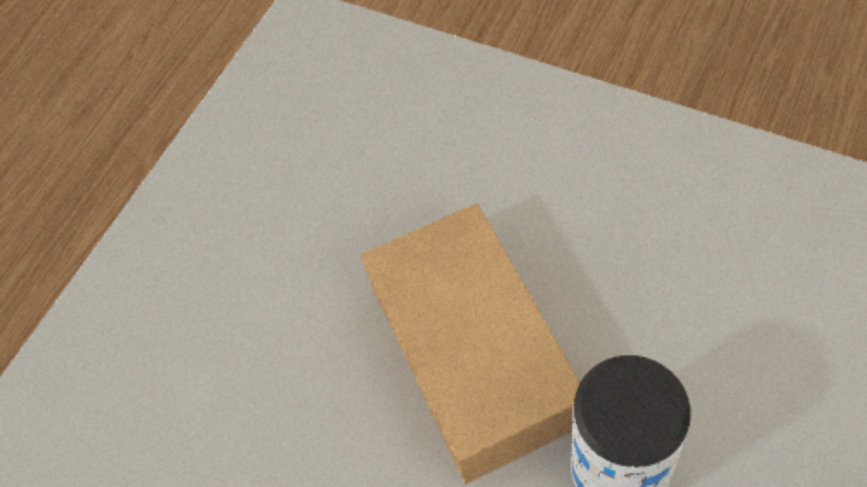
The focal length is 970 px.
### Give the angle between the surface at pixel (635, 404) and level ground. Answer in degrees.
approx. 0°

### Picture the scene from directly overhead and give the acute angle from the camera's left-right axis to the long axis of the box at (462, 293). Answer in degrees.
approx. 66°

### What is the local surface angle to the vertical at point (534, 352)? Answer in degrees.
approx. 90°

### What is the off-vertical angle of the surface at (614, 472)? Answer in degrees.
approx. 1°

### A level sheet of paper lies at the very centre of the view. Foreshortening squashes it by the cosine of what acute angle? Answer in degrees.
approx. 30°

